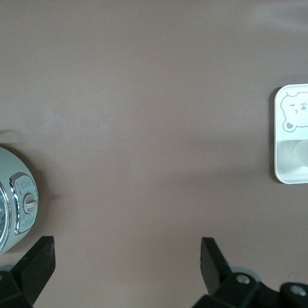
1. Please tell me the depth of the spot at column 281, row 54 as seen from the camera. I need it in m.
0.561 meters
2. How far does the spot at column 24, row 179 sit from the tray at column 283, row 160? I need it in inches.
22.3 inches
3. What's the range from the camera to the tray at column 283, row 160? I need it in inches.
22.7 inches
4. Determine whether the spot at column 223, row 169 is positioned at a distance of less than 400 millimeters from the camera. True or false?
False
